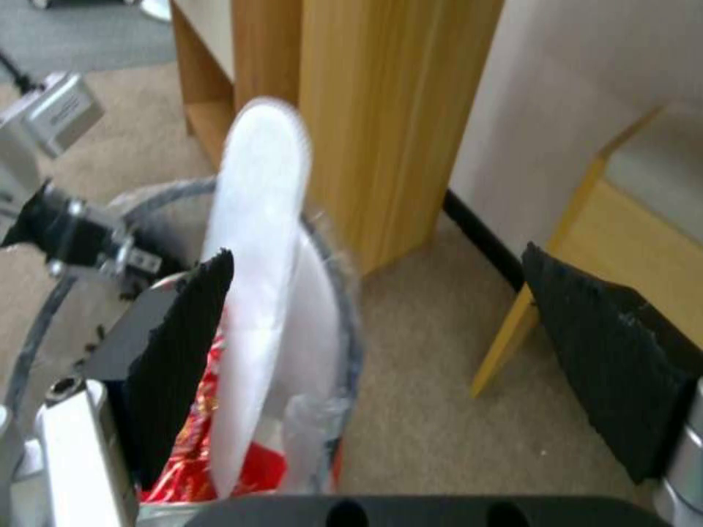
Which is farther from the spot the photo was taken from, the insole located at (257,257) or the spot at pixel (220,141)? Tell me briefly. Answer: It would be the spot at pixel (220,141).
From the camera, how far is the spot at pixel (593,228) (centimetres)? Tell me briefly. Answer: It's about 42.2 cm away.
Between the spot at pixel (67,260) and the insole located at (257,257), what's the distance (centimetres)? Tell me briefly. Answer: About 12.0 cm, straight-line.
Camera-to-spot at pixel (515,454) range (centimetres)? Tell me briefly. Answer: 58.7 cm or so.
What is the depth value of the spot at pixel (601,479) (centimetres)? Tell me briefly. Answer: About 59.0 cm from the camera.
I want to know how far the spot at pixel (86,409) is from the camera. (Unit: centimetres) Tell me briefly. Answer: 6.3 cm or so.
